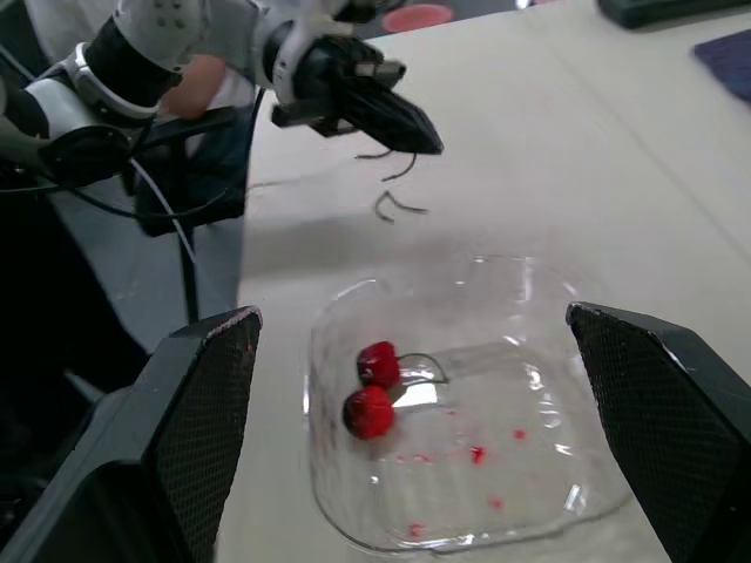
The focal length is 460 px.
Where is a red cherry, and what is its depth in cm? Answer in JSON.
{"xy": [369, 416], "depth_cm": 28.4}
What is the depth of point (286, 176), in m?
0.496
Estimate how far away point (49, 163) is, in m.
0.348
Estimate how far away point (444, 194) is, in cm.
43.2
